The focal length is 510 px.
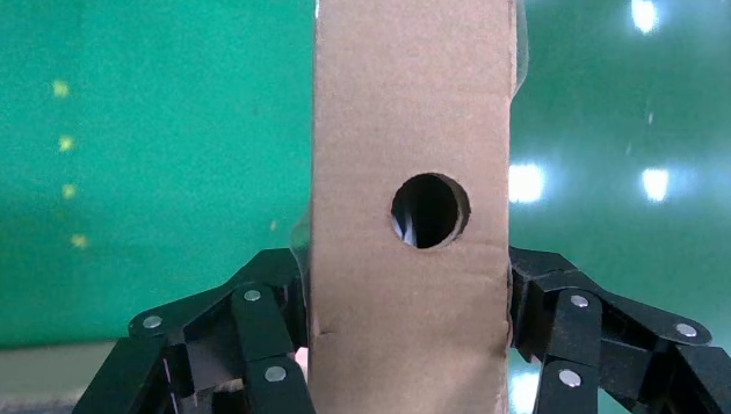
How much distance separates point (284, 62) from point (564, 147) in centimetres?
42.7

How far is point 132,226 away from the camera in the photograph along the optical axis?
0.535 m

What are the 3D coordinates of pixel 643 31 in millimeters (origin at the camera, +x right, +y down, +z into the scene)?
(451, -284, 812)

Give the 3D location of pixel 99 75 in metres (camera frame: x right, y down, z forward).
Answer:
(-0.278, -0.137, 0.535)

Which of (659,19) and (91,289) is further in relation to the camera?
(659,19)

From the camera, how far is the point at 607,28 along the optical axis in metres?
0.790

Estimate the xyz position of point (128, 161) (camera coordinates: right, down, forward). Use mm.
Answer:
(-250, -48, 538)

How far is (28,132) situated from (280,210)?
263mm

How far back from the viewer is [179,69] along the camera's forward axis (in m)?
0.570

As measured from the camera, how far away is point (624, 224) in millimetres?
779

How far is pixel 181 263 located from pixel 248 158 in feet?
0.459

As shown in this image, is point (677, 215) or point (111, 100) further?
point (677, 215)

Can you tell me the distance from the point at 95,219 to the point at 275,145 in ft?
0.680

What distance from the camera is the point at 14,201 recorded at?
0.494 m

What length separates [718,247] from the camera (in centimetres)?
83.6

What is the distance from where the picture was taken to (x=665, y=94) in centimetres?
81.7

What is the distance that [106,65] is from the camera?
53.9cm

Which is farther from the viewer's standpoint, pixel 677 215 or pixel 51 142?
pixel 677 215

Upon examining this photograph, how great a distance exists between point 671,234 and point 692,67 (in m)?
0.286

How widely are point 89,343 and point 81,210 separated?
0.134 metres

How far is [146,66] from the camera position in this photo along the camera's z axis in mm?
556
